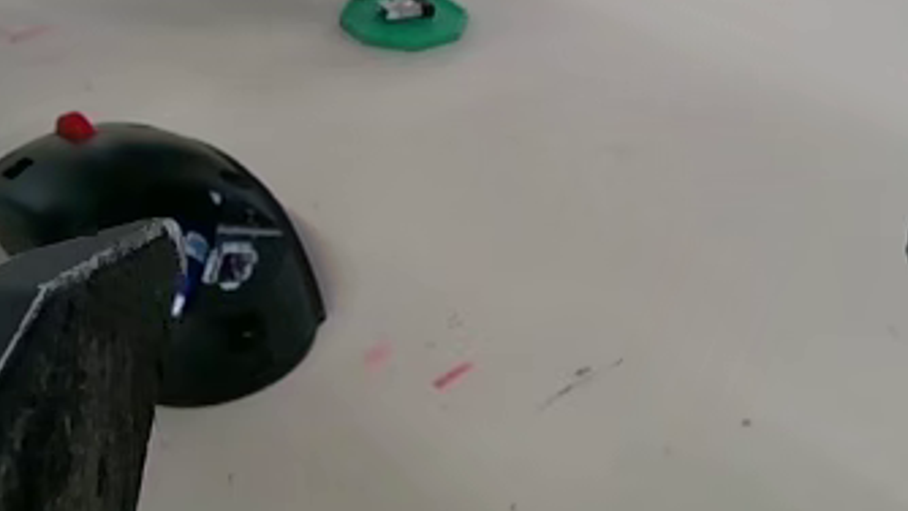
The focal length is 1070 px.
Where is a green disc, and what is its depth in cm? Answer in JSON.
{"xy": [395, 17], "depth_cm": 39.2}
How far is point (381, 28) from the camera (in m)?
0.388
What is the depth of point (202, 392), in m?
0.235
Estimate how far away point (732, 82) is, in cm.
37.1
